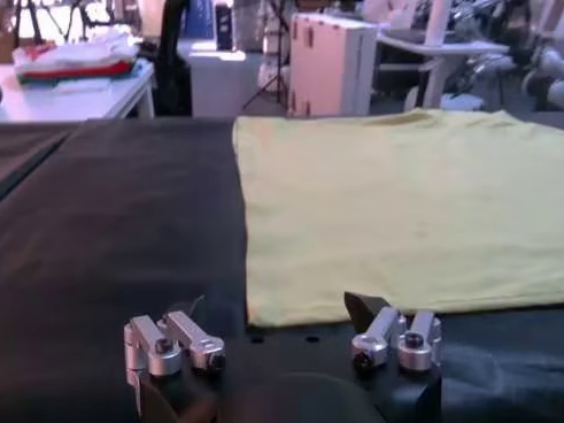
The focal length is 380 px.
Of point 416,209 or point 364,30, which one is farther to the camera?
point 364,30

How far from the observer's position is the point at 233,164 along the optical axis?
21.08 inches

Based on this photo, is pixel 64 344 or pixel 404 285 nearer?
pixel 64 344

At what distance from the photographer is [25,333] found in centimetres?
26.7

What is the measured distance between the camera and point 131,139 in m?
0.604

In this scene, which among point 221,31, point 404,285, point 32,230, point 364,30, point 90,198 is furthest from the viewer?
point 221,31

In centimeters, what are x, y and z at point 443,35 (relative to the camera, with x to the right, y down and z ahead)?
(61.8, -67.4, 147.1)

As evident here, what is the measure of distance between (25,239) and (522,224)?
525mm

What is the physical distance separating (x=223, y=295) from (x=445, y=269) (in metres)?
0.203

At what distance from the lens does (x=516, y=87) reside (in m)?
3.993

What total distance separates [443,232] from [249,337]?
0.801 ft

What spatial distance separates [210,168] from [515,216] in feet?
1.243

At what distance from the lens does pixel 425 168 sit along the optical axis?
54.1cm

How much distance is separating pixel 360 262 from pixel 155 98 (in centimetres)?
177.3

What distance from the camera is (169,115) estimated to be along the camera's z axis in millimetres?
1906

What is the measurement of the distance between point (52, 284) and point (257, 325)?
0.599ft

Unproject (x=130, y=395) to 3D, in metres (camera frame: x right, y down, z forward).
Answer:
(-0.095, 0.116, 0.230)

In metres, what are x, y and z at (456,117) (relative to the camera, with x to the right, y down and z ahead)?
(0.326, -0.175, 0.723)

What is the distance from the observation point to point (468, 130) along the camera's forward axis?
2.211ft

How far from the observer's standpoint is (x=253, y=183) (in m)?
0.487

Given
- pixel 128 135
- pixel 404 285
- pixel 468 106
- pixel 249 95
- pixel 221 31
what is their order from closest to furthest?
pixel 404 285
pixel 128 135
pixel 468 106
pixel 249 95
pixel 221 31

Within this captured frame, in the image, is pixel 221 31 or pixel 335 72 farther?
pixel 221 31

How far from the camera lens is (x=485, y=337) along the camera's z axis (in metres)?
0.284
